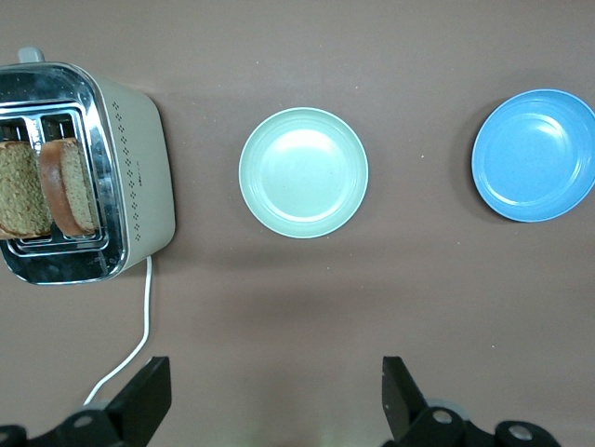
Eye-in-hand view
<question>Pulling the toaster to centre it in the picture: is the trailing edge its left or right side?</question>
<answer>left</answer>
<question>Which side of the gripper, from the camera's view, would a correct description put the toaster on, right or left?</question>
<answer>left</answer>
